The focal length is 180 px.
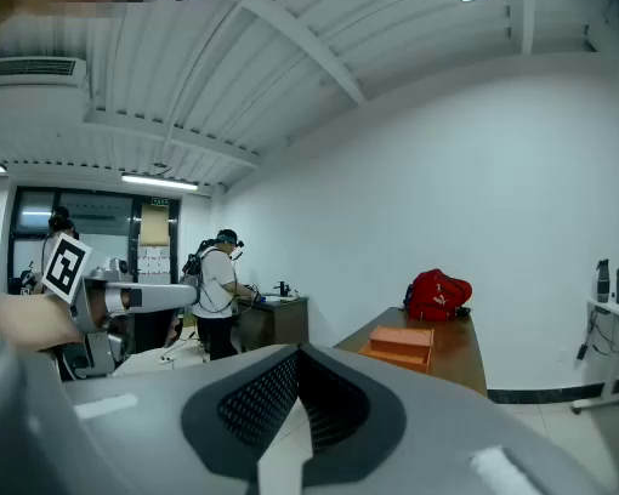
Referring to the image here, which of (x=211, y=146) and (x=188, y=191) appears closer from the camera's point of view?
(x=211, y=146)

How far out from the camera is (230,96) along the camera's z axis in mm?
1526

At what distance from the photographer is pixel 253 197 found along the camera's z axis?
9.146 feet

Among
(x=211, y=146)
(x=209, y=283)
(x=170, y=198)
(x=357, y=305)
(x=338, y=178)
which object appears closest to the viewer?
(x=209, y=283)

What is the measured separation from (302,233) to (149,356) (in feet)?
8.411

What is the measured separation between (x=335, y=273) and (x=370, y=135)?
4.407ft

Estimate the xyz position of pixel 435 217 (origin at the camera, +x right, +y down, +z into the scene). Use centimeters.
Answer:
(90.8, -22.4, 119.1)

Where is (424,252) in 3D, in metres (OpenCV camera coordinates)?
(0.841, 0.031, 1.233)

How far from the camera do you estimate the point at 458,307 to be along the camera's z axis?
0.928m

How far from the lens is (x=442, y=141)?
3.729ft

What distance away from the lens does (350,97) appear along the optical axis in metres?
1.646

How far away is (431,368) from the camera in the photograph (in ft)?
1.561

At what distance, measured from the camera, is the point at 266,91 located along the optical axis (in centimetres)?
152.6

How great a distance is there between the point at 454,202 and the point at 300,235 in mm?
1487

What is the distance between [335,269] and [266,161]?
1954mm

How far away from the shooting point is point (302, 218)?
80.54 inches

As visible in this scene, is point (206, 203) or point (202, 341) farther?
point (206, 203)

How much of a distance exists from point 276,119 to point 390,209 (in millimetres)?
1707

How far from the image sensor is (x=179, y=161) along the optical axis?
2531 mm

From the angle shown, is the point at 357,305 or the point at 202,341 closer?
the point at 357,305

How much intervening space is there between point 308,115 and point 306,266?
5.770ft

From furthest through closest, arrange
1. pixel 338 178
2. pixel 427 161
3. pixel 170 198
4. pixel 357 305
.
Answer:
pixel 170 198, pixel 338 178, pixel 357 305, pixel 427 161

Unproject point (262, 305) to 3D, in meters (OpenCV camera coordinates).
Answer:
(-0.468, 0.577, 1.746)
